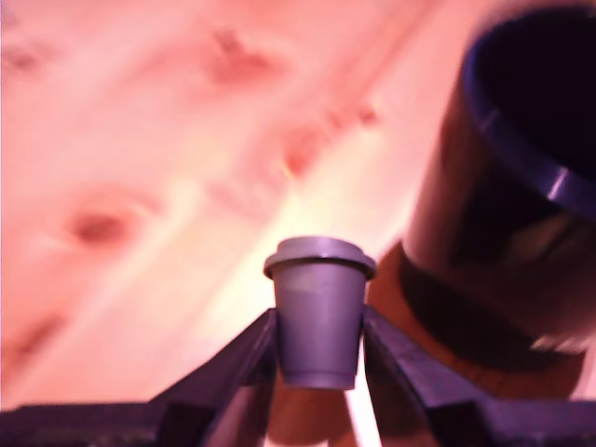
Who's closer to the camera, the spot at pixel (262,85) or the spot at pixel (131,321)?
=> the spot at pixel (131,321)
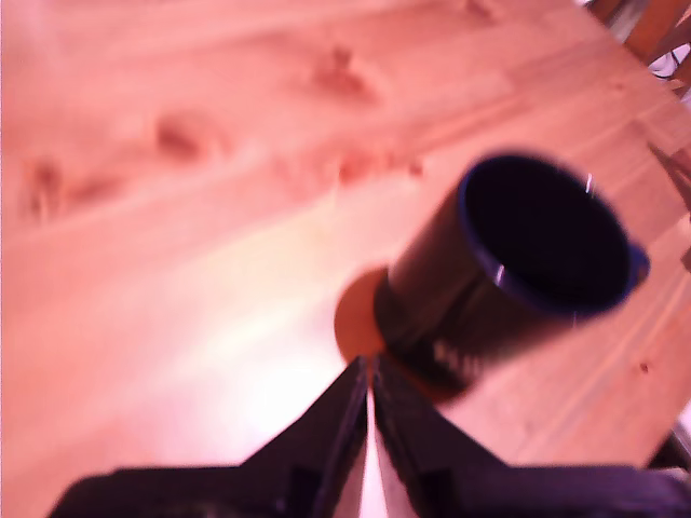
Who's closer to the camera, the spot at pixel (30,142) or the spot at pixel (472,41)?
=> the spot at pixel (30,142)
